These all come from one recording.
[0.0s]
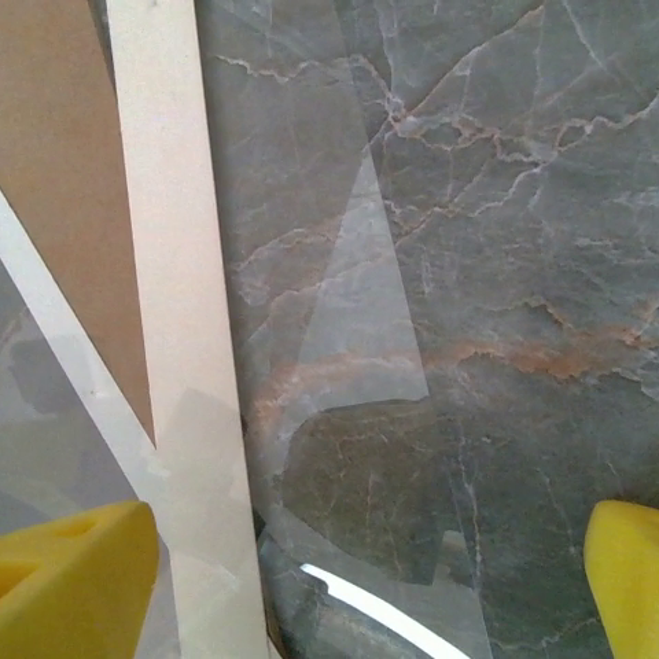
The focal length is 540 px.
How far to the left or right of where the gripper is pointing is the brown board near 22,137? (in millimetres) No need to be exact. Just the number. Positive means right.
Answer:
-93
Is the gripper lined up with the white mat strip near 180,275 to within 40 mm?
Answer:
Nope
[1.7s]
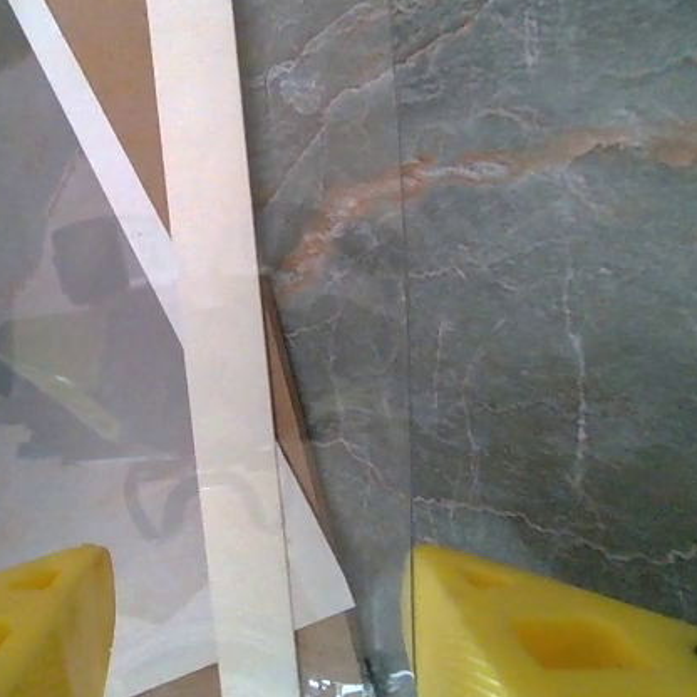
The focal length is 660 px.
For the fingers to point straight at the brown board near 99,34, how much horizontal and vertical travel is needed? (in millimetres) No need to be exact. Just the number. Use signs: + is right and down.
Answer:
-37, -68
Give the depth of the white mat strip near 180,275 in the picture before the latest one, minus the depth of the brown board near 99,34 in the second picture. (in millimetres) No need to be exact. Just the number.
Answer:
-28
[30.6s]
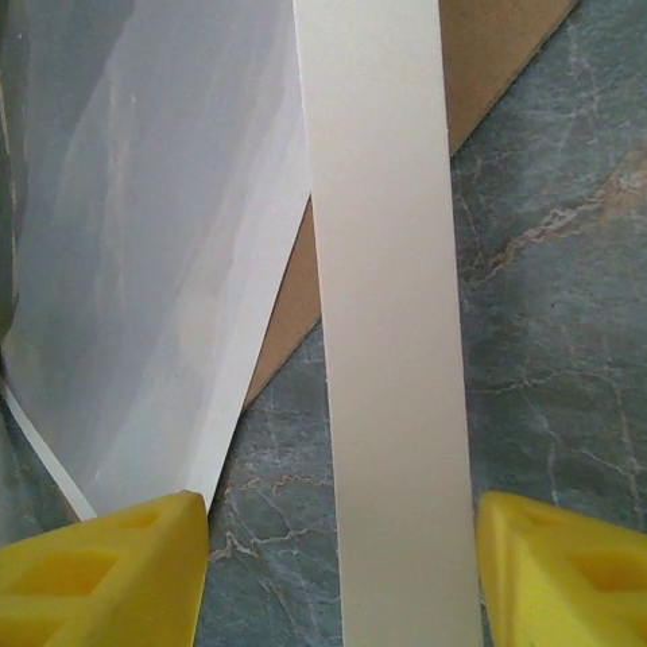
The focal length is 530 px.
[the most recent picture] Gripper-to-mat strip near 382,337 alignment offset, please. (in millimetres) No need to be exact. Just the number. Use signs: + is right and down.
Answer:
7, -29
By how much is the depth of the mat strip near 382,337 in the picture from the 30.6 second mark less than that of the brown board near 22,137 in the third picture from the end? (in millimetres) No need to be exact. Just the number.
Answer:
48
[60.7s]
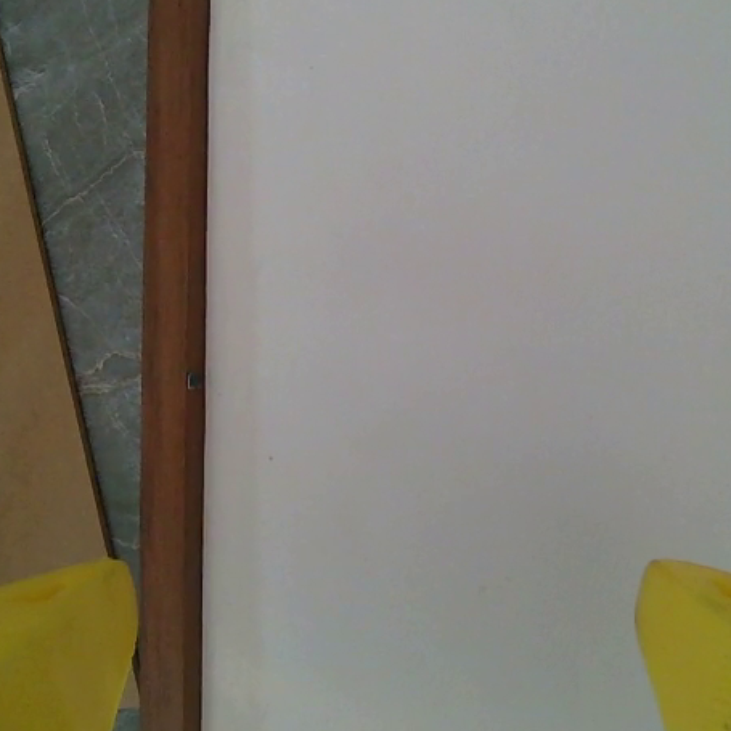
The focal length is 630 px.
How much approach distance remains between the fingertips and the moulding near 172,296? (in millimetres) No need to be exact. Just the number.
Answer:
96
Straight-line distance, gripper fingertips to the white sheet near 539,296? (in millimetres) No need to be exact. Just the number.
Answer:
89
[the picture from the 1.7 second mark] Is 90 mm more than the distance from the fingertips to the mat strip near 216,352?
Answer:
Yep
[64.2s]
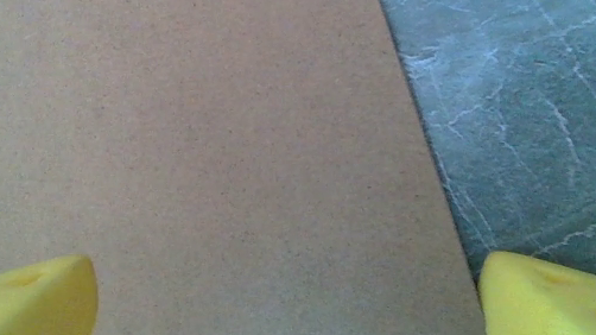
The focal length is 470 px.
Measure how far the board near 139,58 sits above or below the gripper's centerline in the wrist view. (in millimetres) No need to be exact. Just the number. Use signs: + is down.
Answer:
-24
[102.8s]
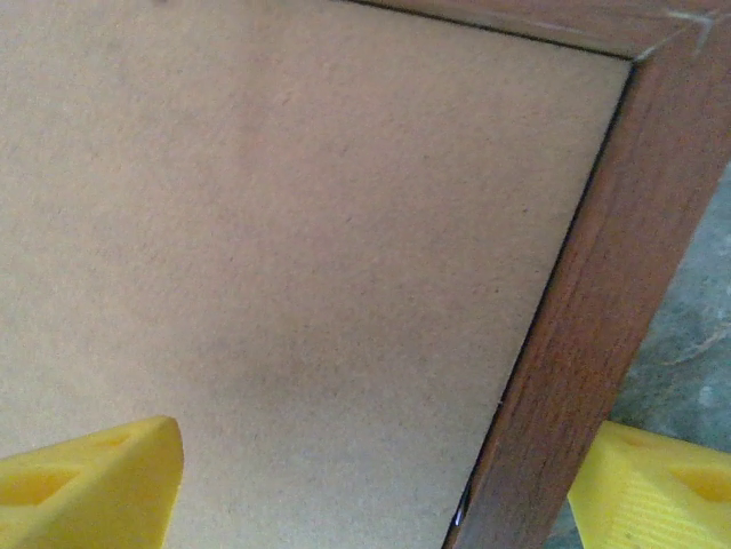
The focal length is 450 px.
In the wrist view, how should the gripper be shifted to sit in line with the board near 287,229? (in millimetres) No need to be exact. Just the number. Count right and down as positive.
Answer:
-19, -37
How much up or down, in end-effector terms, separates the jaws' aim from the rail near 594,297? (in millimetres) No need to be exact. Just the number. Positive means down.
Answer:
-33
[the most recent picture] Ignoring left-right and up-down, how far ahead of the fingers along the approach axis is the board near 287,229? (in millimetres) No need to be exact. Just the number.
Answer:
26
